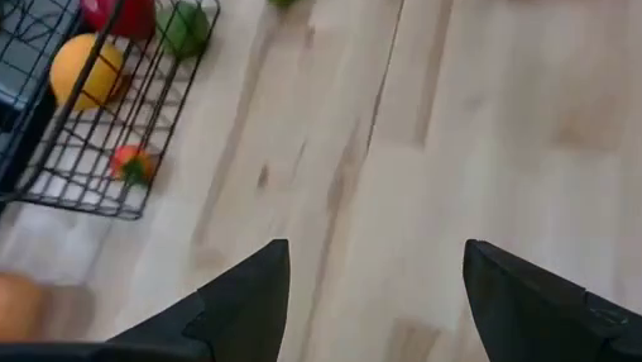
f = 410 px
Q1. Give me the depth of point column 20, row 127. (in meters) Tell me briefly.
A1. Point column 20, row 127 has a depth from the camera of 0.441 m.

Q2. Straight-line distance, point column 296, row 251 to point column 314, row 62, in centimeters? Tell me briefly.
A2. The straight-line distance between point column 296, row 251 and point column 314, row 62 is 17.4 cm.

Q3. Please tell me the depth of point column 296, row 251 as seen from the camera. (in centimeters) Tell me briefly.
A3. The depth of point column 296, row 251 is 31.6 cm.

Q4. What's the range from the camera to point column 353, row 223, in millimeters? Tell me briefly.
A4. Point column 353, row 223 appears at a camera distance of 310 mm.

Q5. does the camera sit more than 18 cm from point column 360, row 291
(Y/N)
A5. Y

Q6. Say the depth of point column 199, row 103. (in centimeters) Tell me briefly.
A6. The z-distance from the camera to point column 199, row 103 is 40.3 cm.

